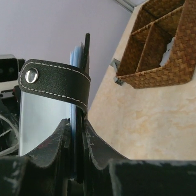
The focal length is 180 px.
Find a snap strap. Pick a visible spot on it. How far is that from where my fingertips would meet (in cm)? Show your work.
Where the fingertips would meet: pixel (75, 122), depth ~ 14.9 cm
Snap strap: pixel (55, 82), depth ~ 11.1 cm
Ahead = object depth - fingertip depth = 11.1 - 14.9 = -3.8 cm
Right of the fingertips ~ -1.2 cm
Down from the fingertips ~ -3.0 cm
Total distance = sqrt(ahead**2 + right**2 + down**2) = sqrt((-3.8)**2 + (-1.2)**2 + (-3.0)**2) = 5.0 cm
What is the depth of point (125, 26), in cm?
85.9
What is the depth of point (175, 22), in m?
0.438
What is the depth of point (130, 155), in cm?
45.6
